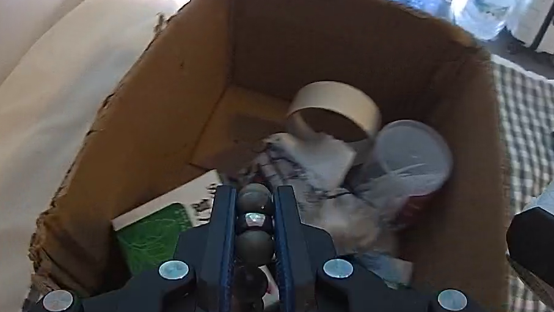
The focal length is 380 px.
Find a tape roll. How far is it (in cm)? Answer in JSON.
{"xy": [335, 109], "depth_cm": 27.9}
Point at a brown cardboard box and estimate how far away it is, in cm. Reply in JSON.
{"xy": [212, 84], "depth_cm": 33.4}
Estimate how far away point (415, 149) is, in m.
0.249
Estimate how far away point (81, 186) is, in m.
0.172
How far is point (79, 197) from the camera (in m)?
0.171
